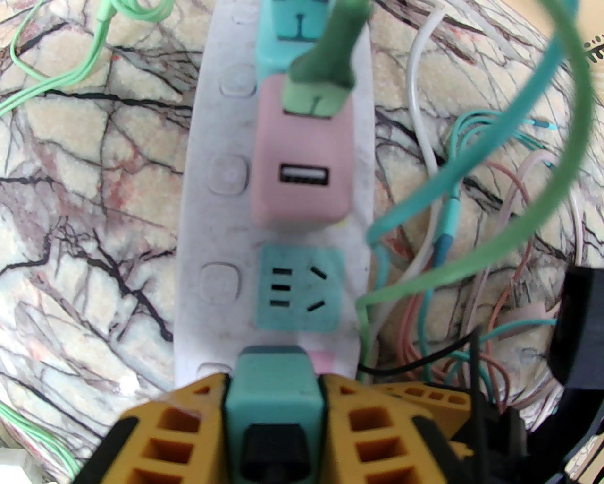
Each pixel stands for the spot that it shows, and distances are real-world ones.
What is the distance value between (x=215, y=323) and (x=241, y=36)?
12.4 centimetres

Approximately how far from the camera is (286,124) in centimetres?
7.5

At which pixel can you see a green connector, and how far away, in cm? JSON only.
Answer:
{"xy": [321, 89], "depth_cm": 6.2}

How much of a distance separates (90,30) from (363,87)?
7.15 inches

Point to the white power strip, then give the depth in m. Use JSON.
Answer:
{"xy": [203, 189], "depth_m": 0.119}

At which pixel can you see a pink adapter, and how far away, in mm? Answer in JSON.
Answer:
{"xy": [302, 189], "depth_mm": 75}

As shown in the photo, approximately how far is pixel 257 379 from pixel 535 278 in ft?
0.673

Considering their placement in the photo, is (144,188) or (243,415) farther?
(144,188)

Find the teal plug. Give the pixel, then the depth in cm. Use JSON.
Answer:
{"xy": [275, 401], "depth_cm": 6.8}

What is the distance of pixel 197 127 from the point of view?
11.9 centimetres

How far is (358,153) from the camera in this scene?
0.123 m

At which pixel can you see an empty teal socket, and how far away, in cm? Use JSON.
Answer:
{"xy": [298, 289], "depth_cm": 12.0}

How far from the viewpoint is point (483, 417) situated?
95 millimetres

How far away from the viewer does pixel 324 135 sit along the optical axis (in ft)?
0.245

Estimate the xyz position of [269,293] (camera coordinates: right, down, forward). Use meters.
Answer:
(-0.002, 0.023, 0.119)

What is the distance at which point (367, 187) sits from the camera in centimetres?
12.3

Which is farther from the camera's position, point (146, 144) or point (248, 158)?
point (146, 144)

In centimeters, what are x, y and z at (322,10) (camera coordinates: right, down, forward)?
(1.2, -5.9, 6.7)

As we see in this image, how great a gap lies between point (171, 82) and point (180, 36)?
0.112ft

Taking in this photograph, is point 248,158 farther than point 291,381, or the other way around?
point 248,158

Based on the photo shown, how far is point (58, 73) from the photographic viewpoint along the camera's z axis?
147mm

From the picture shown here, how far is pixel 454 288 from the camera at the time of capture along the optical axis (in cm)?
15.5
